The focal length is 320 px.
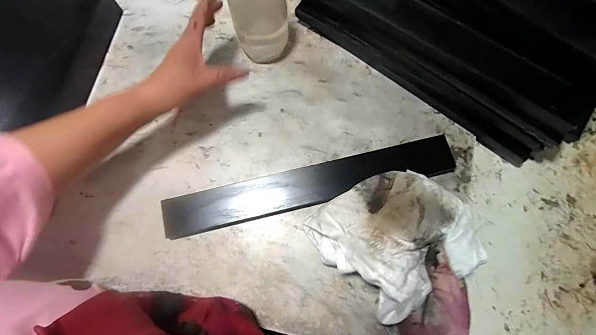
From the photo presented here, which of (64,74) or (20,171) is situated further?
(64,74)

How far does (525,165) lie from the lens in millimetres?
463

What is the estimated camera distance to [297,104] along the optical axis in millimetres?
468

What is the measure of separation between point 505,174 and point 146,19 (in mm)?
594

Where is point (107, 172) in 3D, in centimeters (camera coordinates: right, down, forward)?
(-26.7, 0.6, 44.6)

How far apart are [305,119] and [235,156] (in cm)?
11.4

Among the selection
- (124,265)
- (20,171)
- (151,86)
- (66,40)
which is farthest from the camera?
(66,40)

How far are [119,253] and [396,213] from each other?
1.175 ft

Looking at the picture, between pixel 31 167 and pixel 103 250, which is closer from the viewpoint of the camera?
pixel 31 167

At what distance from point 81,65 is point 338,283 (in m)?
0.48

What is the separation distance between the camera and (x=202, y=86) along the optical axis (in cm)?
35.8

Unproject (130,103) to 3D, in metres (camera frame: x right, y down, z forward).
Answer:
(-0.179, -0.069, 0.341)

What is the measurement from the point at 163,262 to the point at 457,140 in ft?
1.43

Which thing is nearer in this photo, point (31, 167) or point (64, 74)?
point (31, 167)

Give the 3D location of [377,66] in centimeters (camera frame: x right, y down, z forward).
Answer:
(11.9, -15.2, 47.9)

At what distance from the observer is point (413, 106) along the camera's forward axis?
470 millimetres

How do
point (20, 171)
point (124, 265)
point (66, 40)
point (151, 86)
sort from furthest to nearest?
point (66, 40) → point (124, 265) → point (151, 86) → point (20, 171)

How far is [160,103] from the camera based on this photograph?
13.83 inches

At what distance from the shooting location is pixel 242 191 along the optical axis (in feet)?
1.40

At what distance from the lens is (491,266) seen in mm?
428

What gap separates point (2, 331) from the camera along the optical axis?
0.19m

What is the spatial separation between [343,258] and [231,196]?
0.547 ft

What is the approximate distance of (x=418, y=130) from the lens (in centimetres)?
45.8
